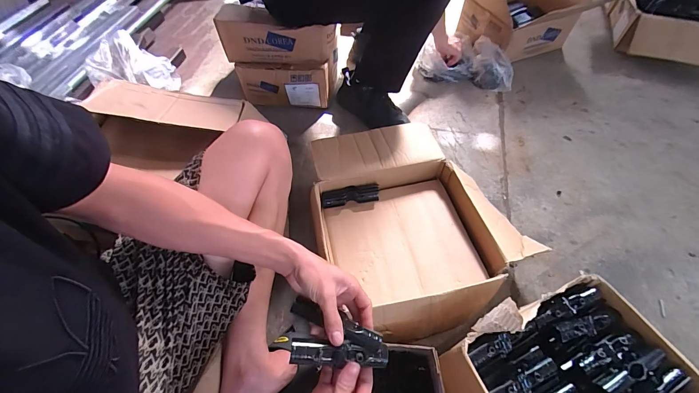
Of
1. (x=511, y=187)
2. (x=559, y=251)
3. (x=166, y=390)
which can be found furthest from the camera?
(x=511, y=187)

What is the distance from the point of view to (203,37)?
4.097 ft

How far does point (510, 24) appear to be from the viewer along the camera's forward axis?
43.03 inches

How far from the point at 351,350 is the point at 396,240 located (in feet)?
0.981

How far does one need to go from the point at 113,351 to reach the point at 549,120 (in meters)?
1.159

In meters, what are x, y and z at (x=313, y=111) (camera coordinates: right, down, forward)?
(-0.115, -0.273, 1.028)

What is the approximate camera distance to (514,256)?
2.016 ft

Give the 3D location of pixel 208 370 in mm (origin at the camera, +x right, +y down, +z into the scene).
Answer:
(-222, 274, 504)

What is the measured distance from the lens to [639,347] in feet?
1.750

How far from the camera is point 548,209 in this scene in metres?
0.822

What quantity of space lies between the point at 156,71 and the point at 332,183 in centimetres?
77.6

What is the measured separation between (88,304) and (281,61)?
0.832 metres

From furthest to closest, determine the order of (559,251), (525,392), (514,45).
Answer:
(514,45) > (559,251) > (525,392)

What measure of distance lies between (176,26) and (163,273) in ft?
4.134

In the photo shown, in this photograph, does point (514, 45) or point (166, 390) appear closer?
point (166, 390)

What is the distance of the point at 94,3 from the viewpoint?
128.8 cm

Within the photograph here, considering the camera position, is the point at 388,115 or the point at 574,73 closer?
the point at 388,115

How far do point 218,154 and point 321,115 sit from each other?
0.589 m

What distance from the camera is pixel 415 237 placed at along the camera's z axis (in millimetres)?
685

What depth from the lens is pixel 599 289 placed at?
0.579m

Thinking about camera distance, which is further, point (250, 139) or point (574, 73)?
point (574, 73)

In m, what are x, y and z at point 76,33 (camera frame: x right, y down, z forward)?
(-0.988, -0.588, 1.158)

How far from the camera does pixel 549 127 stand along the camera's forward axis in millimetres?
985
